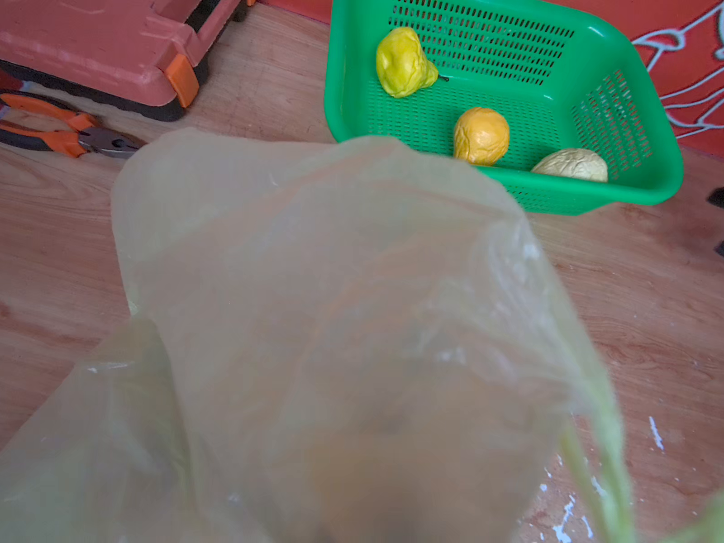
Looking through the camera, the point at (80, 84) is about 12.0 inches away.
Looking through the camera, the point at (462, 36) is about 15.1 inches away.
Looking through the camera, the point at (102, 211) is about 12.1 inches away.
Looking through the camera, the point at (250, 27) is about 16.4 inches away.
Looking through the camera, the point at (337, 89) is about 10.7 inches away.
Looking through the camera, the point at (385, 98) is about 15.7 inches away.
